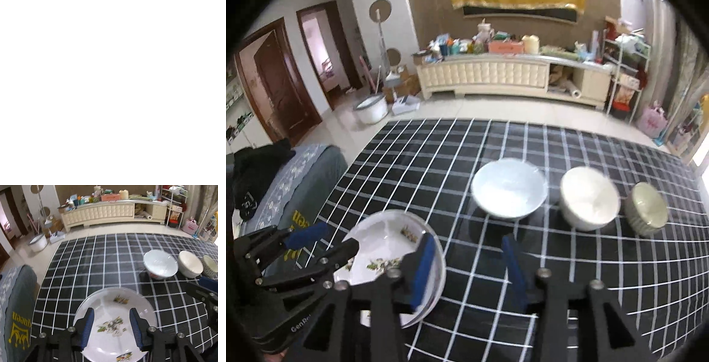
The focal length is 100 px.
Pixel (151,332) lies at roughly 6.3 cm from the camera.
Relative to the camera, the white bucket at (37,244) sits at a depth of 118.1 cm.
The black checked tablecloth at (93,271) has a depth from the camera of 34.2 cm.
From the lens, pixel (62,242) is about 49.8 cm away.
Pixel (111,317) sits 22.5 cm from the camera.
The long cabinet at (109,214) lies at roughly 138.1 cm from the camera.
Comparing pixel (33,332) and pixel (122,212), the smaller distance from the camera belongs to pixel (33,332).
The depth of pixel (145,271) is 32.3 cm.
